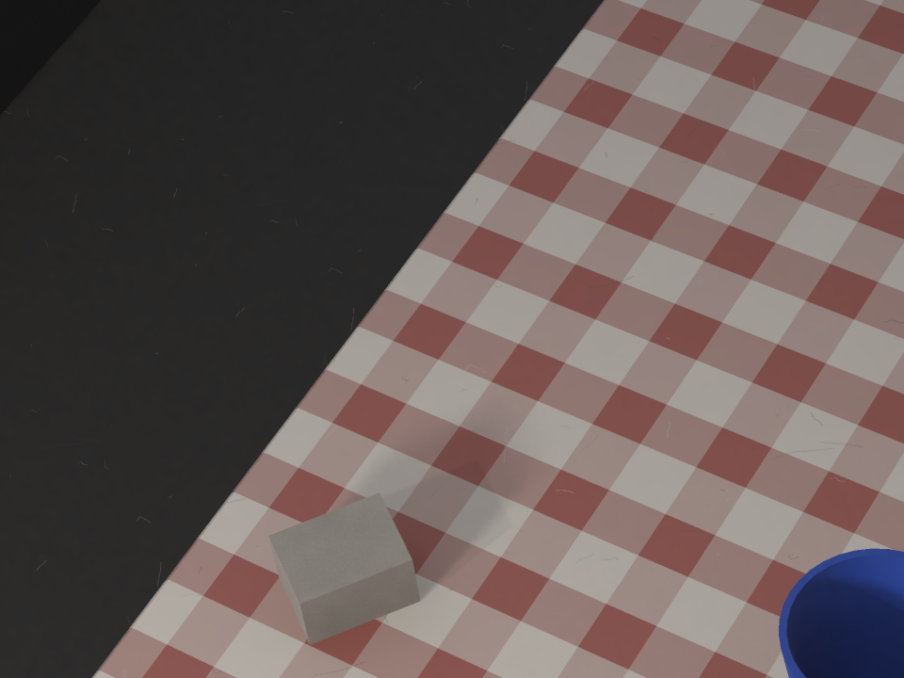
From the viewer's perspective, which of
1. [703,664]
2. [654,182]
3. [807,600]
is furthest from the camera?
[654,182]

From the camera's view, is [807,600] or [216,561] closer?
[807,600]

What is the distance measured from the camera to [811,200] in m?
1.398

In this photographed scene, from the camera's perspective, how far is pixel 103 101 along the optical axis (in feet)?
8.944

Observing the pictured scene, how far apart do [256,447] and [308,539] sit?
120.6cm

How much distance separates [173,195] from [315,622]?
4.637 ft

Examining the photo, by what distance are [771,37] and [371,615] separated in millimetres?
362

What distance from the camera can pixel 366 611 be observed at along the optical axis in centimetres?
127.6

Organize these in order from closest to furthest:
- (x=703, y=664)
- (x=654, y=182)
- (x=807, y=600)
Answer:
(x=807, y=600), (x=703, y=664), (x=654, y=182)

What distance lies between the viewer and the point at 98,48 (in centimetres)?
276.7

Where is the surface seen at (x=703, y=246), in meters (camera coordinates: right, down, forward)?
(0.112, -0.041, 1.388)

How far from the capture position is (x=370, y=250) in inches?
101.97

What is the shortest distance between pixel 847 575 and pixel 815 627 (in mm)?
25

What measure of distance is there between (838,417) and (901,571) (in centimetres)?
15.4

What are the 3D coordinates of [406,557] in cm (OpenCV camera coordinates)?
(-1.8, 8.8, 126.3)

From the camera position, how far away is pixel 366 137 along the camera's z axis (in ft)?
8.758

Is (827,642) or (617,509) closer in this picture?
(827,642)

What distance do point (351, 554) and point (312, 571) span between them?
0.057 ft

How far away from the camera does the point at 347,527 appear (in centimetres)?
127.5

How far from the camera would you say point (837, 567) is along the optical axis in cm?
117.7

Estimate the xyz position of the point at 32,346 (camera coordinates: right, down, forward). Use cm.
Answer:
(-34.3, 0.6, 256.3)

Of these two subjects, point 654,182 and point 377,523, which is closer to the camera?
point 377,523

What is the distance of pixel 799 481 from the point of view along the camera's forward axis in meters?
1.304
